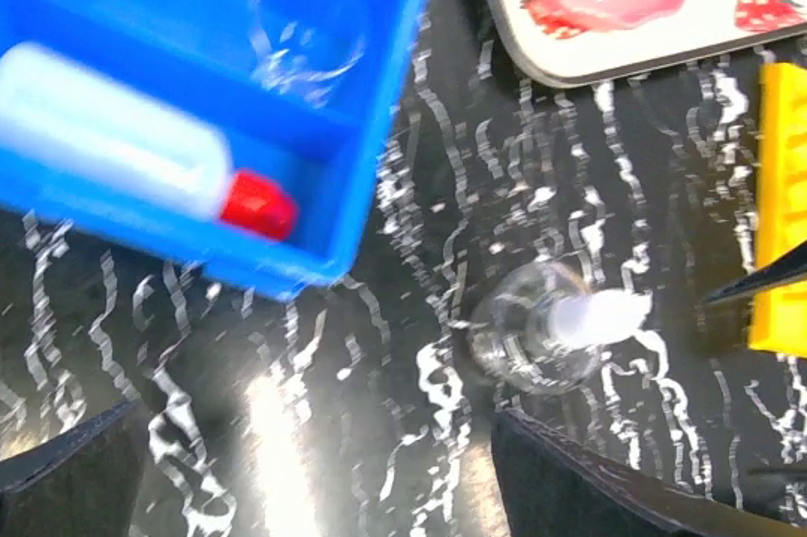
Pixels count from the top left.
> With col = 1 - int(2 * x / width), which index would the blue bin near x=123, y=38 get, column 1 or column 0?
column 1
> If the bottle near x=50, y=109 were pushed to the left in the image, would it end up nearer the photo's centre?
no
